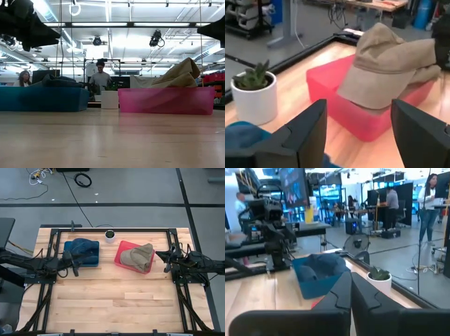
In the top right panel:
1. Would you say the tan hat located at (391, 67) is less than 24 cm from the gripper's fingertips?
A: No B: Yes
A
